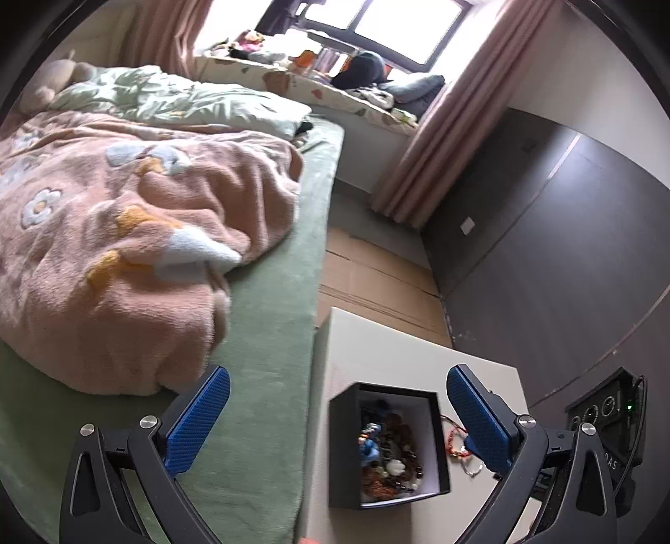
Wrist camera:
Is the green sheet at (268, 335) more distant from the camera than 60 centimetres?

no

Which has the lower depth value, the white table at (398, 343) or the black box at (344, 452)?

black box

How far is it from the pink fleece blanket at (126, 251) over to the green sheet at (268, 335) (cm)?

17.8

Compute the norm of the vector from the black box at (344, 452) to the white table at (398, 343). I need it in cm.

19.9

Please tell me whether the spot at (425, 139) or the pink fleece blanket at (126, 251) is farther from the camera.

spot at (425, 139)

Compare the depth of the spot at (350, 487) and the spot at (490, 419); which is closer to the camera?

spot at (490, 419)

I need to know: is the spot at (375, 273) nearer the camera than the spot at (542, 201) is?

no

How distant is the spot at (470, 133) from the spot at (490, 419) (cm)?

168.8

